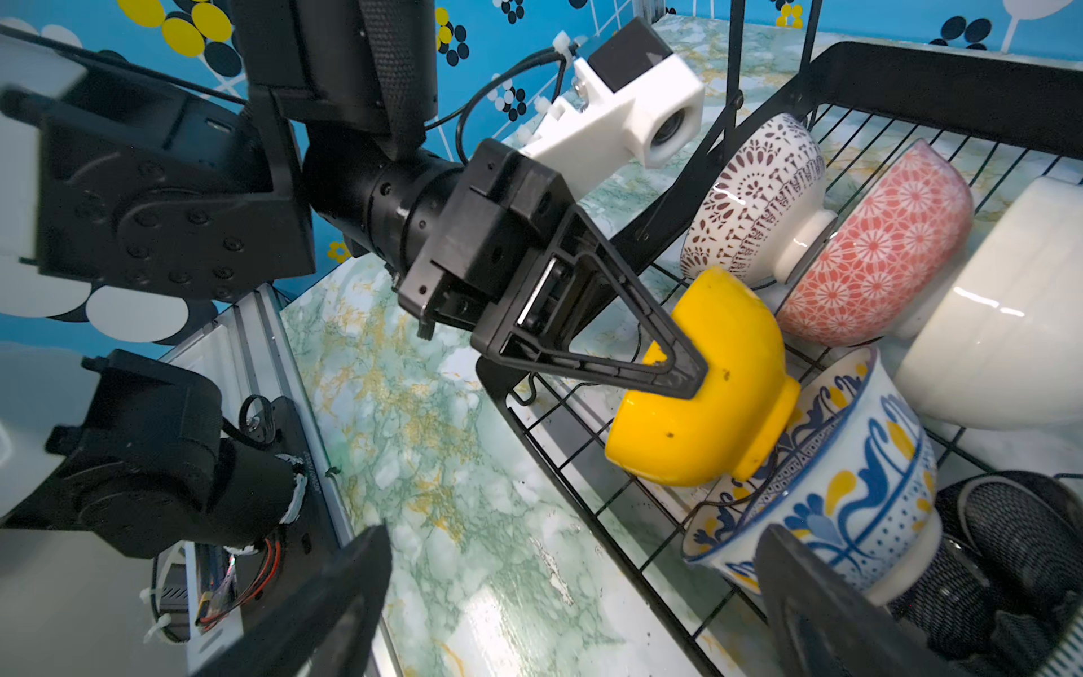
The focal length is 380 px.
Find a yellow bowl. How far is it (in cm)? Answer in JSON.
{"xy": [678, 443], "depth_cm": 15.3}
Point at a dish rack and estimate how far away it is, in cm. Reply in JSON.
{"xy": [874, 97], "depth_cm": 33.0}
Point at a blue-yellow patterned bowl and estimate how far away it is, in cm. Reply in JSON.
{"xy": [844, 483], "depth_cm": 12.2}
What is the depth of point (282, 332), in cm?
42.7
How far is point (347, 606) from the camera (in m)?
0.076
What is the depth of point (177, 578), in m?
0.295
